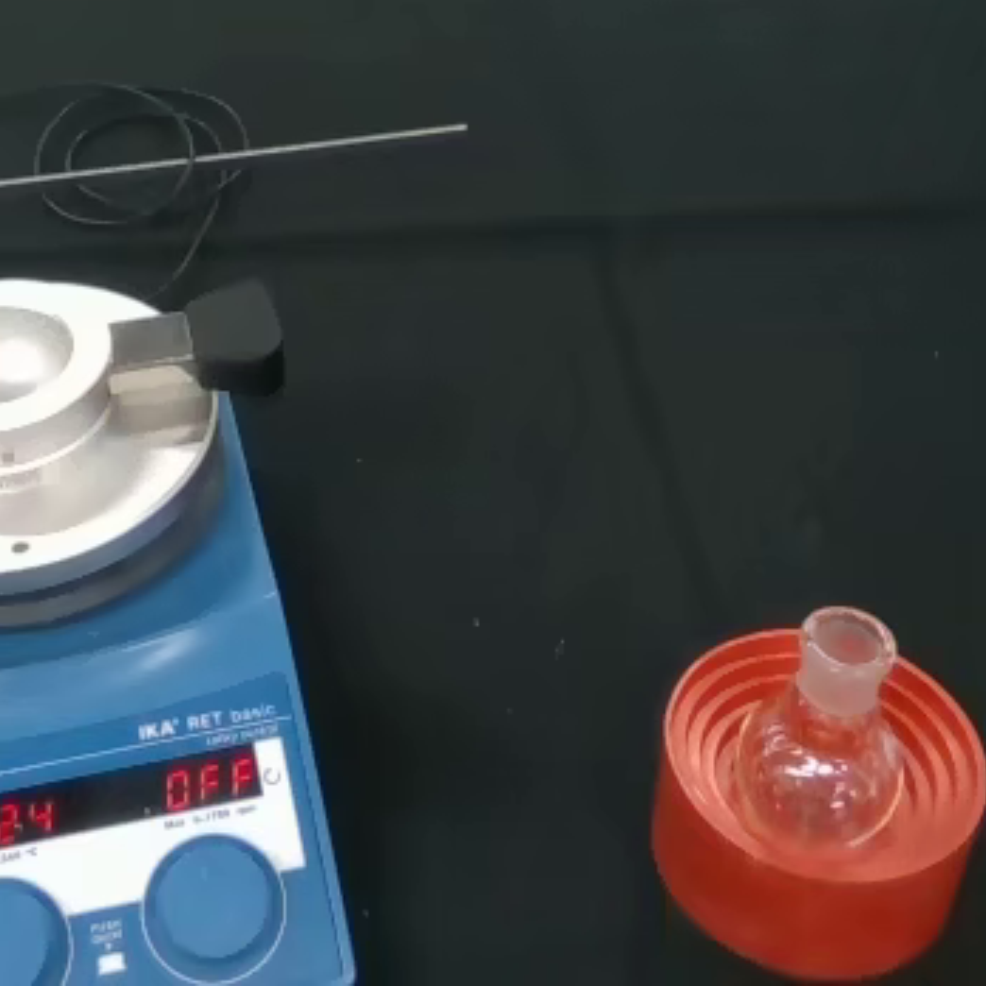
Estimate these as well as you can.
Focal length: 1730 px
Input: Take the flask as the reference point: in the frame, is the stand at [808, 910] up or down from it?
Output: Down.
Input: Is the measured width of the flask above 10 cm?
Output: No.
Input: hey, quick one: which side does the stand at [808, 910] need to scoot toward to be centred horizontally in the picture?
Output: Left.
